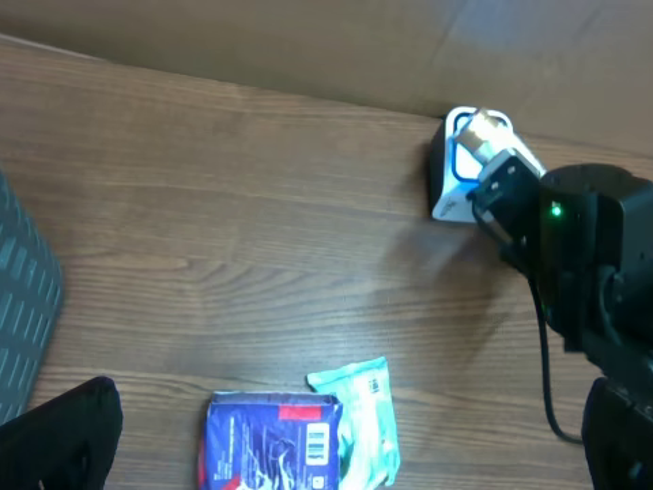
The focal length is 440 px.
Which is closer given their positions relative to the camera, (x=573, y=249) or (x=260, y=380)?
(x=573, y=249)

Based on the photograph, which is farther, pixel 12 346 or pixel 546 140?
pixel 546 140

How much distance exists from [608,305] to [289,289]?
1.040 feet

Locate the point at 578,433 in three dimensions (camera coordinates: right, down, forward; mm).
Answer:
(51, 38, 86)

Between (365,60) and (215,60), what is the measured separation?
192mm

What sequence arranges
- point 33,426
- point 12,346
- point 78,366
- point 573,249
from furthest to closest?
point 78,366, point 12,346, point 573,249, point 33,426

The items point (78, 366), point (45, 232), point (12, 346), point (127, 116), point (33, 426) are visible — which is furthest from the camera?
point (127, 116)

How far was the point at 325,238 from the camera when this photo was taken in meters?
0.532

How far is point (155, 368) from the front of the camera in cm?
44.9

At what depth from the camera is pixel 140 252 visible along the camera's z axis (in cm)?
49.0

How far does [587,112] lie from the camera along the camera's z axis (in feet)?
1.971

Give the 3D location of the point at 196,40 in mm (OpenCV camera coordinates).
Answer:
(-159, -252, 549)

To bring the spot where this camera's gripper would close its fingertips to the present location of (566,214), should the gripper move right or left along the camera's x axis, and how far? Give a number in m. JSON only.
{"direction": "right", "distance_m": 0.158}

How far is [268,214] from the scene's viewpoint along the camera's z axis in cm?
53.3

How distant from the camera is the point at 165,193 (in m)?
0.521

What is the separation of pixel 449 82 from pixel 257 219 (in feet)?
1.010

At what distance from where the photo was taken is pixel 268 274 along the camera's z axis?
50.5 centimetres

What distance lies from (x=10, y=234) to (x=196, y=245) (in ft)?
0.658

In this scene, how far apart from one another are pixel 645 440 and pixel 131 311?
47.2 centimetres

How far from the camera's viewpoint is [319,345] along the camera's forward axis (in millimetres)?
484

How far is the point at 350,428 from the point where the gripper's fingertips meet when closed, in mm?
369

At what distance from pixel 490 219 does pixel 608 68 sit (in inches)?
11.73

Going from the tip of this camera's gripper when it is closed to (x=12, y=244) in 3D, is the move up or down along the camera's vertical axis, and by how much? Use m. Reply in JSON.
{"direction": "up", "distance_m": 0.034}

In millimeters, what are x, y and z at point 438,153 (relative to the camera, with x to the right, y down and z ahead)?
(141, -115, 550)

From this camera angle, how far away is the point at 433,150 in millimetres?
572

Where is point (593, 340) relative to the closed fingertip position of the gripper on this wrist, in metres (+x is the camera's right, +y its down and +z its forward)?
(0.183, 0.033, 0.203)
